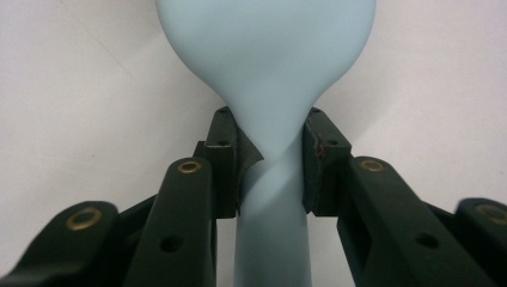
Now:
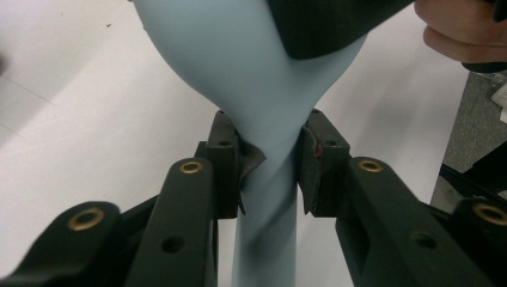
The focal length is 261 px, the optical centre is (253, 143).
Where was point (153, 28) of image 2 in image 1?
moved
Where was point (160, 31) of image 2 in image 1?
moved
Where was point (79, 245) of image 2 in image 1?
on the gripper
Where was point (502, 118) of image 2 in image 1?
out of view
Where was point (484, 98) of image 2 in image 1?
out of view
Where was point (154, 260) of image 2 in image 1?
on the gripper
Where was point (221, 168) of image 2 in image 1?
on the gripper
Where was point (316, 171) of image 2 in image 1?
on the gripper
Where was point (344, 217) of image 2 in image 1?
on the gripper
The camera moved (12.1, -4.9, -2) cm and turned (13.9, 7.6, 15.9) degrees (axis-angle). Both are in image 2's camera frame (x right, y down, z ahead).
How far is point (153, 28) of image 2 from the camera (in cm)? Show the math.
Match in image 1: it moved, so can't triangulate
Depth ~ 7.3 cm
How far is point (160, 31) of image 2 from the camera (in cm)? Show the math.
Match in image 1: it moved, so can't triangulate
Depth ~ 7.3 cm
